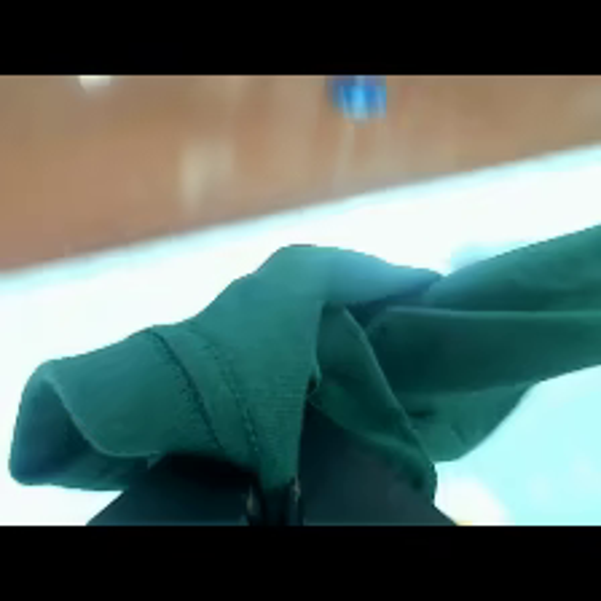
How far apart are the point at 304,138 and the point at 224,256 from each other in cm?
29.4

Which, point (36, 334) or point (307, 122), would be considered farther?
point (307, 122)

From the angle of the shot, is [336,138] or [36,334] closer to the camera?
[36,334]

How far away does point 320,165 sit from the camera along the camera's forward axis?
104.8cm

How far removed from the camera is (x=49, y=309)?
82.1cm

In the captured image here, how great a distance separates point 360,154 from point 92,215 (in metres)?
0.451

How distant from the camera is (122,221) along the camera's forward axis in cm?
91.7

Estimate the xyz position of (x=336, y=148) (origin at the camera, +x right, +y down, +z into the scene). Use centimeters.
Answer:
(9.5, -27.1, 107.7)

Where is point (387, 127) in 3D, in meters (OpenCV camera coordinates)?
(0.188, -0.321, 1.128)

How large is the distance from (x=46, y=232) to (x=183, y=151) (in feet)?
0.832

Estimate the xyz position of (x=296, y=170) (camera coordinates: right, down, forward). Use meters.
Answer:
(0.026, -0.225, 1.030)

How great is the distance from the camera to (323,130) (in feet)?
3.593

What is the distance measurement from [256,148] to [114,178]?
9.20 inches

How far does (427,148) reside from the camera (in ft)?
3.656

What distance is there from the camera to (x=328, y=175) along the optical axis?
40.89 inches

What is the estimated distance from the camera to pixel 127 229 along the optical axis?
912mm

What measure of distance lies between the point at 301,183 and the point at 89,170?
1.062 ft

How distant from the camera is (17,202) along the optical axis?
0.919 meters

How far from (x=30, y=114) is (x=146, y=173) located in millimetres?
216

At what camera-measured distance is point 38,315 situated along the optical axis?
0.815m
